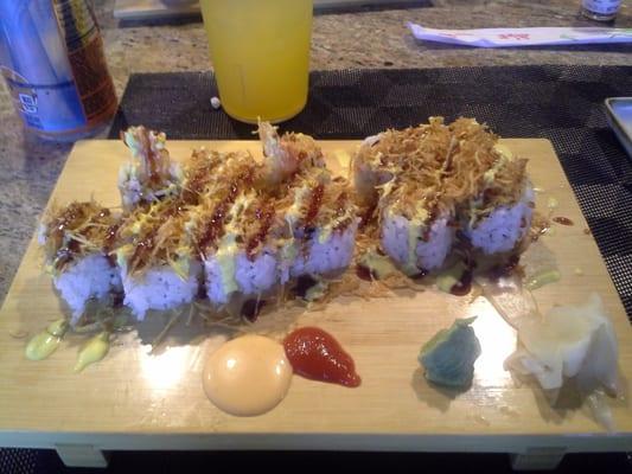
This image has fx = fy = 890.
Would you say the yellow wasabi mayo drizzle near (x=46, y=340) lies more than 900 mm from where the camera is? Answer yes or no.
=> No.
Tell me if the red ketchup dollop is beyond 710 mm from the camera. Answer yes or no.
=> No.
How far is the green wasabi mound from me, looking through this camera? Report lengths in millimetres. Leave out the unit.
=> 420
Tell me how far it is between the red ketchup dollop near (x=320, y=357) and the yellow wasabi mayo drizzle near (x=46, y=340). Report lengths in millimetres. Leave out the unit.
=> 140
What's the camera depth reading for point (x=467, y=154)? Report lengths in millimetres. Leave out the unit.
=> 485
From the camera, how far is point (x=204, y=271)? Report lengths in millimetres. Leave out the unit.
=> 459
